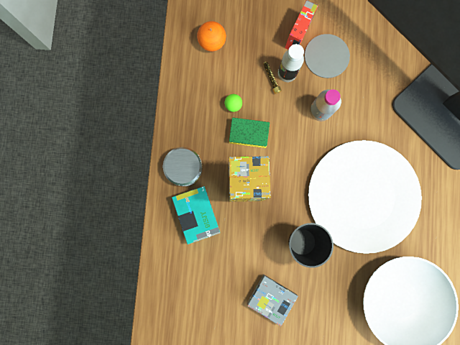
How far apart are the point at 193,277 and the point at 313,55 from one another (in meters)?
0.574

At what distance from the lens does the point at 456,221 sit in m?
0.947

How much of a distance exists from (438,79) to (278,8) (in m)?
0.403

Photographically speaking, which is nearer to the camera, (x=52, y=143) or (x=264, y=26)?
(x=264, y=26)

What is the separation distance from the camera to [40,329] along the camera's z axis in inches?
72.31

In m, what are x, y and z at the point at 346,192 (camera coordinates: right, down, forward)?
(0.261, 0.046, 0.949)

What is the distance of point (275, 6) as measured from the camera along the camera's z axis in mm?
996

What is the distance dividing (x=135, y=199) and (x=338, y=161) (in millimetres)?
1167

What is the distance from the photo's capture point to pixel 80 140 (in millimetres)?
1921

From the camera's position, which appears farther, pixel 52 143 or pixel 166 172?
pixel 52 143

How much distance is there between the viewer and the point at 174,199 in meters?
0.917

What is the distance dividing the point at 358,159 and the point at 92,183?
4.320ft

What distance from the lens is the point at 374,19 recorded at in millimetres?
994

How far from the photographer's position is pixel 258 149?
3.157ft

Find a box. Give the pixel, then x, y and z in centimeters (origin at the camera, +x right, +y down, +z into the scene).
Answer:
(195, 215), at (-7.4, 9.3, 91.4)

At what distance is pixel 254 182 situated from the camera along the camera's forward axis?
0.768 meters

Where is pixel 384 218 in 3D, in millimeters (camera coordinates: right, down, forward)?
(346, 102, 943)

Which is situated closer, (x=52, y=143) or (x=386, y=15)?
(x=386, y=15)

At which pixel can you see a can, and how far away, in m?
[182, 166], 0.922 m
